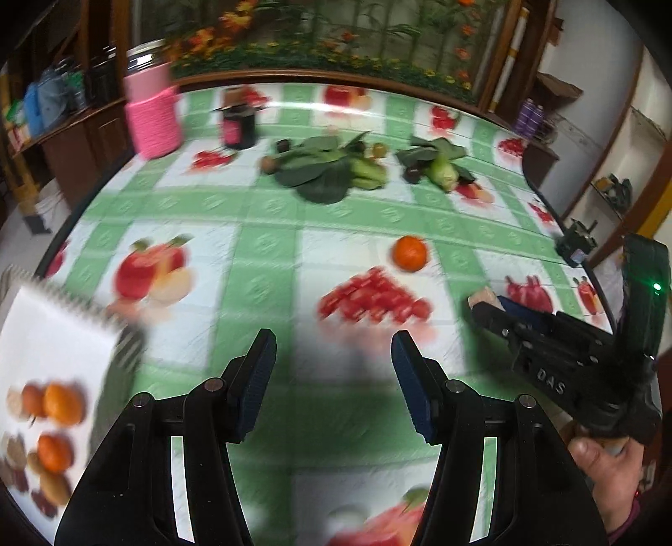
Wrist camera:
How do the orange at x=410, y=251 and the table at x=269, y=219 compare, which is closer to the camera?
the orange
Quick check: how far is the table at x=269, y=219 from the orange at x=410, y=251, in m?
0.137 m
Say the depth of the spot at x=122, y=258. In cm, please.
19.1 cm
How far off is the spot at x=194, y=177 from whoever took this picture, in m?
0.274 m
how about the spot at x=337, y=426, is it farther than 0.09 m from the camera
yes
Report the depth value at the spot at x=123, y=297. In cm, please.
16.8 cm
